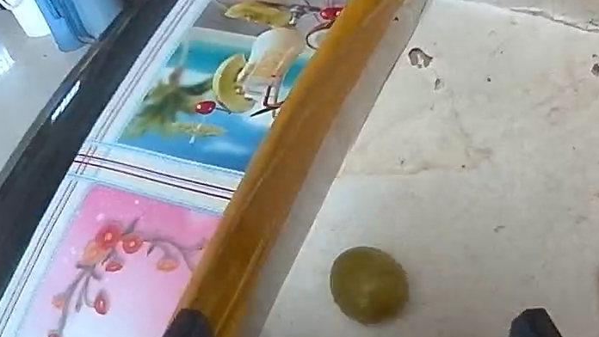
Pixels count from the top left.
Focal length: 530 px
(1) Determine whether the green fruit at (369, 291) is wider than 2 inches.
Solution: No
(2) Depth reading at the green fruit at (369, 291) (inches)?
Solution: Approx. 6.4 inches
